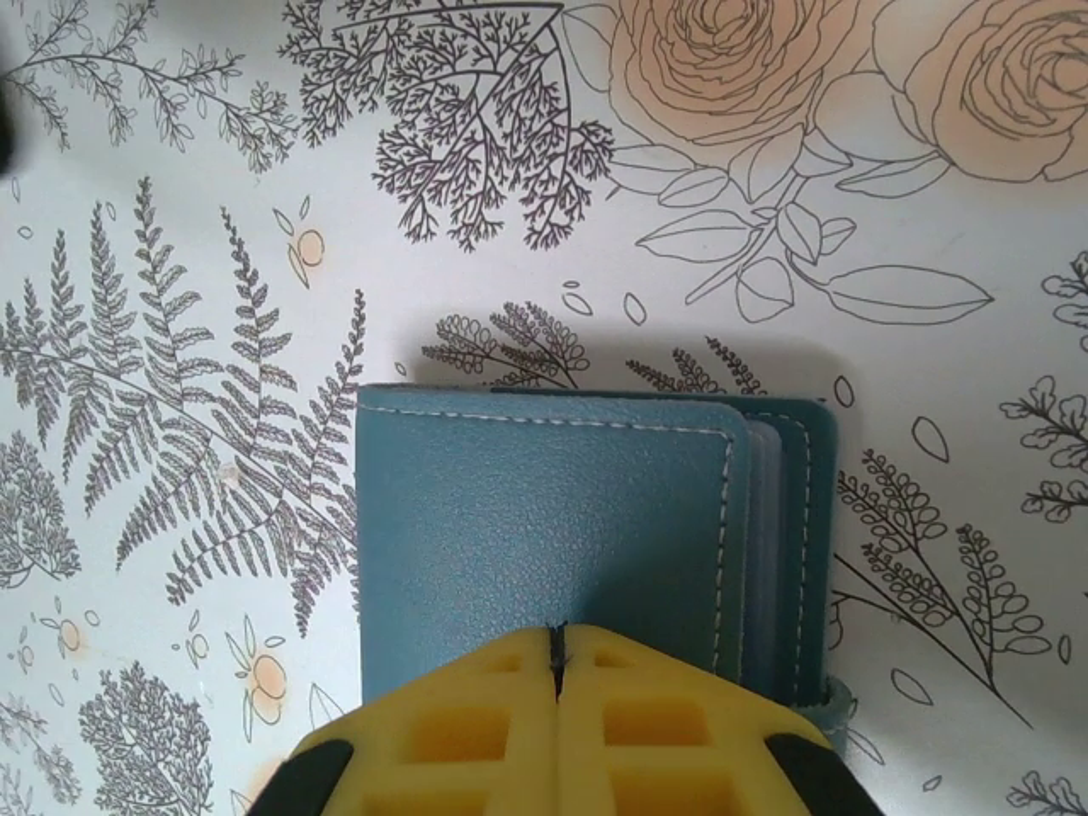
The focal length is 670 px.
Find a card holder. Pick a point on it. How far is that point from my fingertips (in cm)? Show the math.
Where the fingertips would meet: at (557, 660), depth ≈ 9.3 cm
Card holder: at (663, 519), depth ≈ 9.0 cm
Ahead = object depth - fingertip depth = 9.0 - 9.3 = -0.3 cm
Right of the fingertips ≈ 1.4 cm
Down from the fingertips ≈ -2.0 cm
Distance = sqrt(ahead^2 + right^2 + down^2) = sqrt((-0.3)^2 + 1.4^2 + (-2.0)^2) = 2.5 cm
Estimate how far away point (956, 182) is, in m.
0.09
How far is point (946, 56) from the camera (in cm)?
8.8
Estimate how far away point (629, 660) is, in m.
0.08
